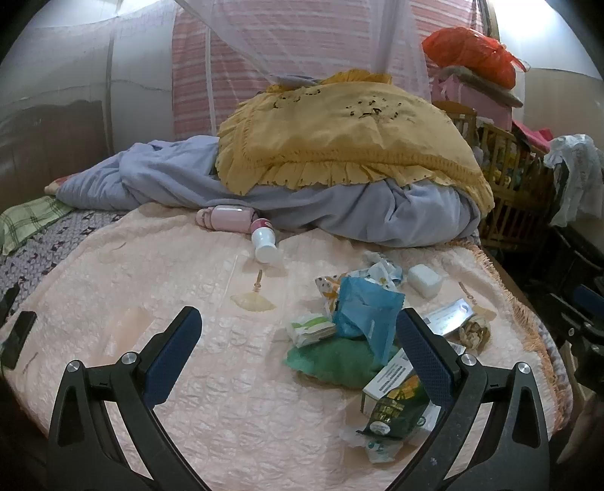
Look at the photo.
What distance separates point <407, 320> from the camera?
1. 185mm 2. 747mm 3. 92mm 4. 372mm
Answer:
3
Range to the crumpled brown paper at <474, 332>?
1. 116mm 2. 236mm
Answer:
2
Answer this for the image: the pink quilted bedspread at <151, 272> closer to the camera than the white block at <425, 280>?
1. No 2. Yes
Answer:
1
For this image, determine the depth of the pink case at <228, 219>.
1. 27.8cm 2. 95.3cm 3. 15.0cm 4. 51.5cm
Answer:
4
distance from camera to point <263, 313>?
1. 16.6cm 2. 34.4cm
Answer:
2
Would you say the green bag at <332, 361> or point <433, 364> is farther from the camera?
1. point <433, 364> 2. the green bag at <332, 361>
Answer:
2
